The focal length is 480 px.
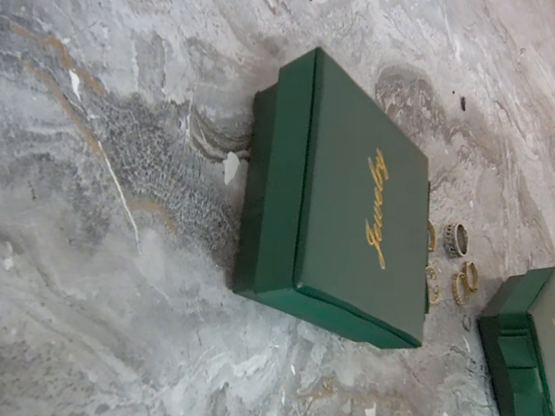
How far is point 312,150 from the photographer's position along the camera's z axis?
16.4cm

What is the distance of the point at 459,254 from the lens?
312 millimetres

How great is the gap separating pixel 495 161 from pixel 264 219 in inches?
12.20

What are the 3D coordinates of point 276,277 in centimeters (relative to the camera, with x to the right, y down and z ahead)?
(-0.1, 2.2, 15.1)

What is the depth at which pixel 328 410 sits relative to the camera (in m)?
0.197

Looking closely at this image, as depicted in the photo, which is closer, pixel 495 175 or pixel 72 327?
pixel 72 327

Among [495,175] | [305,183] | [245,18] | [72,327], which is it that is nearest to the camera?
[72,327]

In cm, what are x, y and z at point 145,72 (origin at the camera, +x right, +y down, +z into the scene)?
(-4.4, -4.1, 16.2)

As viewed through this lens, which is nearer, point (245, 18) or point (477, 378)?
point (245, 18)

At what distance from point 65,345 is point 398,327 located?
0.393 feet

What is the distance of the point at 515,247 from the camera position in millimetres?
419

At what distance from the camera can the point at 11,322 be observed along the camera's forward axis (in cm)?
11.3

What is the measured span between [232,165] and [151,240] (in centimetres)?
4.8

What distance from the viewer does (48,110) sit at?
134 mm

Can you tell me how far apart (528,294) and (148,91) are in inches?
11.26

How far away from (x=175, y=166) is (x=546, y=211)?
18.21 inches

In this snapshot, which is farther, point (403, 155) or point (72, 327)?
point (403, 155)

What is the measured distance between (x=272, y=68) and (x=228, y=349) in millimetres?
114

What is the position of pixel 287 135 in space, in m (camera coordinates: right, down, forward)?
(0.003, -0.023, 0.173)

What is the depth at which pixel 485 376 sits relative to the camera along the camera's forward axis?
1.070 feet

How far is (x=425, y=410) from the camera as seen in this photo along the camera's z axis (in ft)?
0.842

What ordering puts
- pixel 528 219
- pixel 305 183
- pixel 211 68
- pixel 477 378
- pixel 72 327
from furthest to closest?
pixel 528 219 > pixel 477 378 > pixel 211 68 > pixel 305 183 > pixel 72 327

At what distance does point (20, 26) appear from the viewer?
133mm
